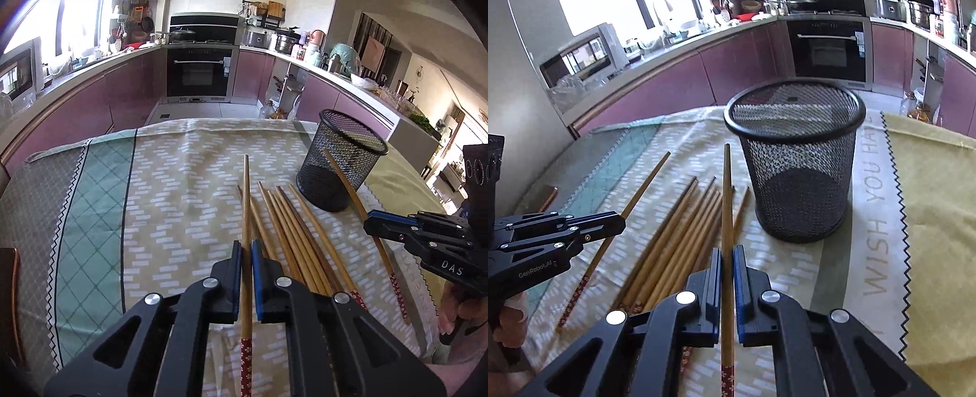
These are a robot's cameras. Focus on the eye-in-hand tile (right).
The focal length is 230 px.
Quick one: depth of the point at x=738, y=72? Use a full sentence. The estimated depth of the point at x=738, y=72 from the camera is 128.2 cm.
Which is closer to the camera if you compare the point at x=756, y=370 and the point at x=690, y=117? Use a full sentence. Looking at the point at x=756, y=370 and the point at x=690, y=117, what sits nearer the lens is the point at x=756, y=370.
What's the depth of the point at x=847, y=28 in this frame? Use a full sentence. Relative to the camera, the point at x=847, y=28 sits at a depth of 137.5 cm.
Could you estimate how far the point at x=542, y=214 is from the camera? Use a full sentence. Along the camera's viewing axis, the point at x=542, y=214 is 15.1 cm out.
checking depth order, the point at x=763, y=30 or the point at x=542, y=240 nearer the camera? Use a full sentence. Out of the point at x=763, y=30 and the point at x=542, y=240, closest to the camera is the point at x=542, y=240.
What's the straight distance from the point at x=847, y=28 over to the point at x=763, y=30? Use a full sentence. The segment joining the point at x=847, y=28 and the point at x=763, y=30 has a length of 80.1 cm.
